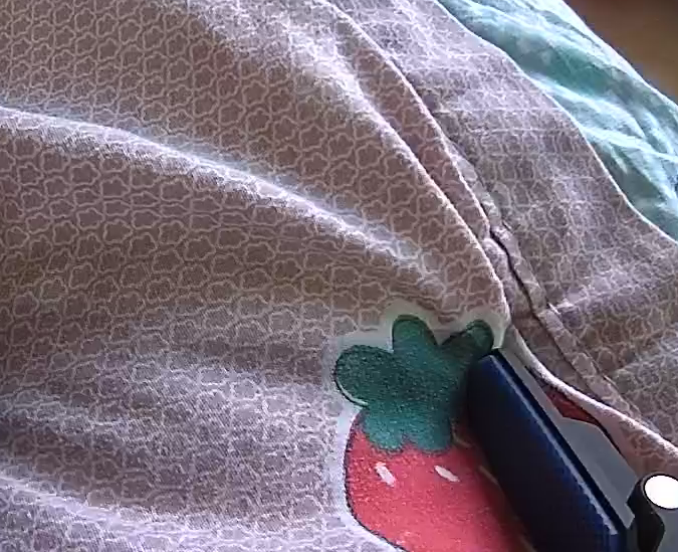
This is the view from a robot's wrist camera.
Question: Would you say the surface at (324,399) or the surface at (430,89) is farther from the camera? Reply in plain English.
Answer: The surface at (430,89) is deeper.

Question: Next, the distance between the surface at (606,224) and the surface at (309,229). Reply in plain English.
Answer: Straight line: 6.2 centimeters.

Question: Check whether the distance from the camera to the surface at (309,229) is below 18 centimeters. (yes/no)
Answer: yes

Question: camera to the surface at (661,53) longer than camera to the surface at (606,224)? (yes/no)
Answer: yes

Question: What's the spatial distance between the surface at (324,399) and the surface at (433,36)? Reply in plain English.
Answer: approx 8.3 centimeters

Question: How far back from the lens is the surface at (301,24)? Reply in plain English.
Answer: Roughly 11.5 centimeters.

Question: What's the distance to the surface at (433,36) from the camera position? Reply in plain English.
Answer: 12.9 centimeters from the camera.

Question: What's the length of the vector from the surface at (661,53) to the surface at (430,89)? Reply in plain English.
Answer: 116.8 centimeters

